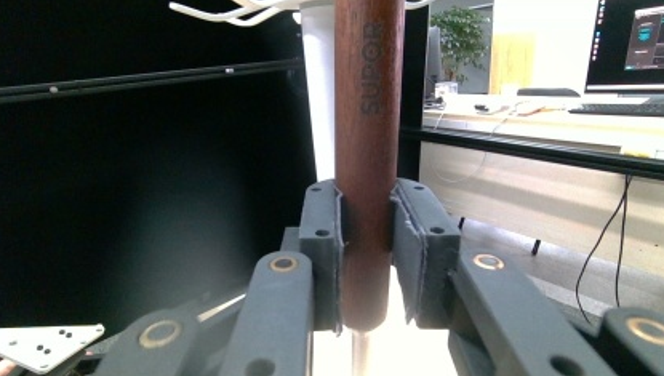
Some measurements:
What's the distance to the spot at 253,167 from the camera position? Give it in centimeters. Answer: Looking through the camera, the spot at 253,167 is about 146.3 centimeters away.
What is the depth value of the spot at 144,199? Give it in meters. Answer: From the viewpoint of this photo, the spot at 144,199 is 1.219 meters away.
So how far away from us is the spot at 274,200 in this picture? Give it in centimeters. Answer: The spot at 274,200 sits 156.4 centimeters from the camera.
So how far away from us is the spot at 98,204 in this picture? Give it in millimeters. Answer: Looking through the camera, the spot at 98,204 is about 1134 millimeters away.
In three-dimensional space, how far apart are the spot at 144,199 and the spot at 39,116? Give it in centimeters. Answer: The spot at 144,199 and the spot at 39,116 sit about 38.0 centimeters from each other.
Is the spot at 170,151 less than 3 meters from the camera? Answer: yes
